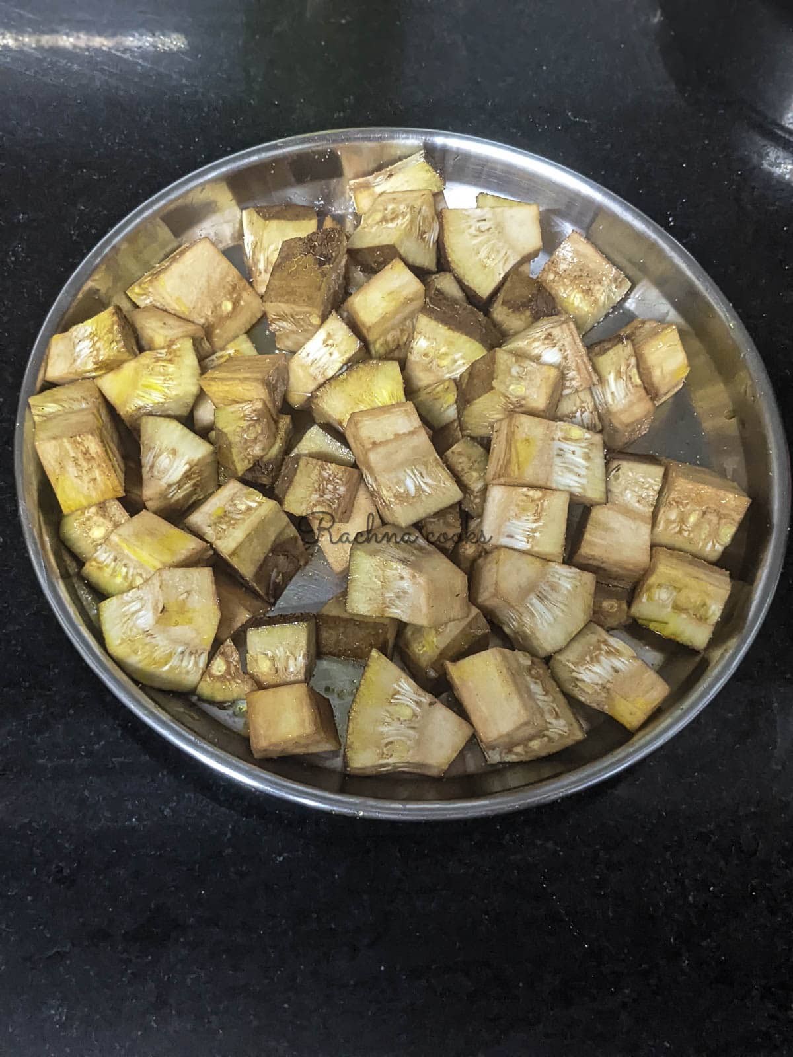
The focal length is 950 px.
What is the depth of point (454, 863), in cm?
32.4
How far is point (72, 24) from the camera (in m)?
0.442
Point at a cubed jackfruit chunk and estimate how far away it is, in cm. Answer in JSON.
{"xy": [201, 292], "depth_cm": 35.8}
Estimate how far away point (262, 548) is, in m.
0.332
